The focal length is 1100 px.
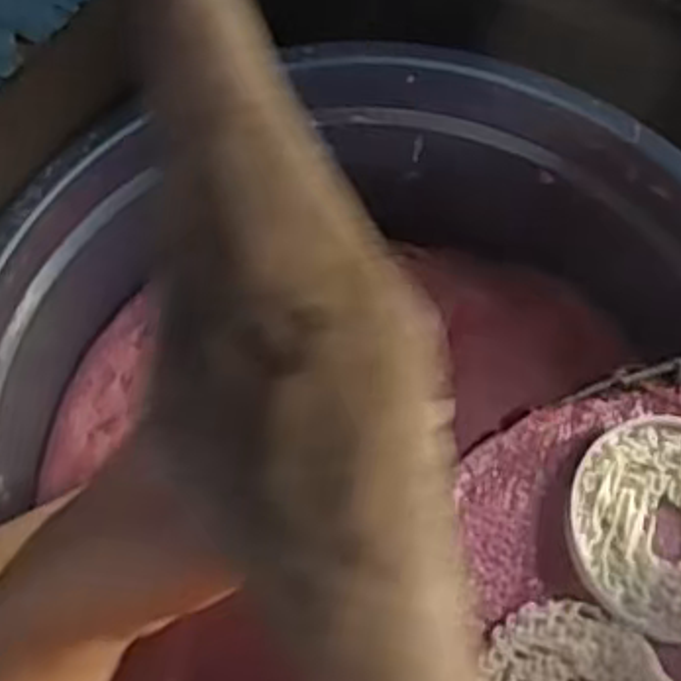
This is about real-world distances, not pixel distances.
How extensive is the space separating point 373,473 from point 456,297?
397mm

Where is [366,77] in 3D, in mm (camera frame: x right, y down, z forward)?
(14, -144, 589)

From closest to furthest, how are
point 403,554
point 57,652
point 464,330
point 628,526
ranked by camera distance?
point 403,554 → point 57,652 → point 628,526 → point 464,330

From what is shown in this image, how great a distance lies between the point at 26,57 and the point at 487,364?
300mm

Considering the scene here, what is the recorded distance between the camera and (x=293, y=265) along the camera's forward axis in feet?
0.849

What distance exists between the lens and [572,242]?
0.622m

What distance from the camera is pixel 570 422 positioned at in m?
0.483

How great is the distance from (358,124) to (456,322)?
4.93 inches

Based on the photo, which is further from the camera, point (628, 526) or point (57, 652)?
point (628, 526)

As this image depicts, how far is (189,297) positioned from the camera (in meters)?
0.256

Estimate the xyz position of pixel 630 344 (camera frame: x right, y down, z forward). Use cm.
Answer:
(16.1, 0.1, 62.2)

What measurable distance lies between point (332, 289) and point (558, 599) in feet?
0.792

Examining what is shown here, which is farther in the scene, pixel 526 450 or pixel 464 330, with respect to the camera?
pixel 464 330

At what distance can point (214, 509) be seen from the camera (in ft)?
0.786

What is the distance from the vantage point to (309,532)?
9.35 inches

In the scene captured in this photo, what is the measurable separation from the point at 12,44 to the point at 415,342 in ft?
0.988

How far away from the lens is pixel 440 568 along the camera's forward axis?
9.48 inches

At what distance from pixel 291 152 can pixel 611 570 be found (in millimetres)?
259

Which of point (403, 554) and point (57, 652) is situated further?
point (57, 652)

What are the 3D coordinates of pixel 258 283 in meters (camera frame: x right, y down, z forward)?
(-0.019, -0.014, 0.256)

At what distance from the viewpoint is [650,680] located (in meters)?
0.443

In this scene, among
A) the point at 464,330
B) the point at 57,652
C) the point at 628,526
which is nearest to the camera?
the point at 57,652

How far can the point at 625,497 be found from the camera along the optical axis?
0.468 meters
